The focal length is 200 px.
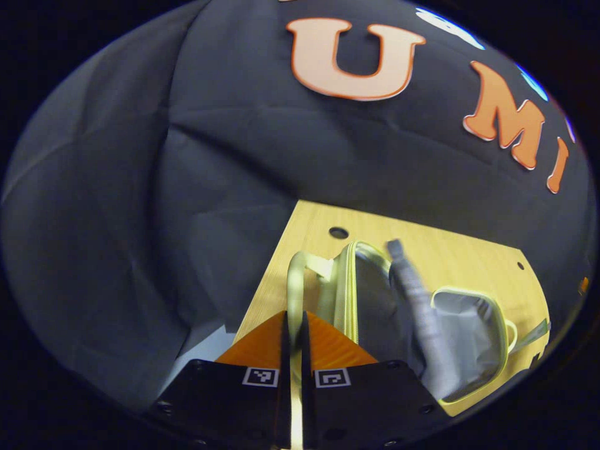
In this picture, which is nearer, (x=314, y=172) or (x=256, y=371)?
(x=256, y=371)

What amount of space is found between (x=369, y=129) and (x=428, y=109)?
0.692 ft

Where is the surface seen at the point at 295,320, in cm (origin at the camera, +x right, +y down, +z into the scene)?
(-0.3, 7.5, 12.3)

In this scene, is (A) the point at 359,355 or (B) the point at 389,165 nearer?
(A) the point at 359,355

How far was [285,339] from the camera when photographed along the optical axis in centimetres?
9.5

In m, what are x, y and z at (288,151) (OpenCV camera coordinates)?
(-0.034, -0.251, 0.564)

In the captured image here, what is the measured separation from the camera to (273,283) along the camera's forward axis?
0.387m

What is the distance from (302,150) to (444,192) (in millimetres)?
498

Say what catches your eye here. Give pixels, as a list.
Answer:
- pale yellow-green loop handle [293,284]

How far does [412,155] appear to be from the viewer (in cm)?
50.6

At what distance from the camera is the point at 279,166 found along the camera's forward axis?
1.973 feet

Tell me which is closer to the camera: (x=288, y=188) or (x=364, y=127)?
(x=364, y=127)

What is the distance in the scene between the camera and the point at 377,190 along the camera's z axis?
60.9 centimetres

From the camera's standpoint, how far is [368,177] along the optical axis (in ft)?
1.917

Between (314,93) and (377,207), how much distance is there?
1.504 ft

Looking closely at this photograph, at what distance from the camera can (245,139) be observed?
53.5 cm

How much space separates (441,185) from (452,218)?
174mm

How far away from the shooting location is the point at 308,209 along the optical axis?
0.655 metres
